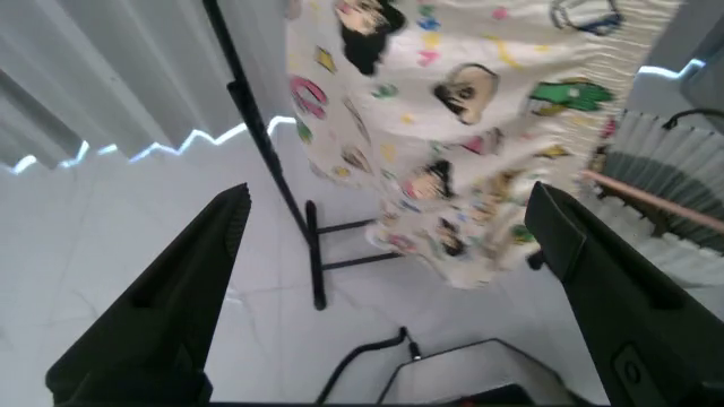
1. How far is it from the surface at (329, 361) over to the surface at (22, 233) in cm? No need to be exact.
129 centimeters
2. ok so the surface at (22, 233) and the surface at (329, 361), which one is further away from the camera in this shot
the surface at (22, 233)
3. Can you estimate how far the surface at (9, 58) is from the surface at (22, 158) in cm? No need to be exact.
58 centimeters
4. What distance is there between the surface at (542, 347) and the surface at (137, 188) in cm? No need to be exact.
155 centimeters
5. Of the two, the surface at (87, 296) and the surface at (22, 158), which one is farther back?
the surface at (22, 158)
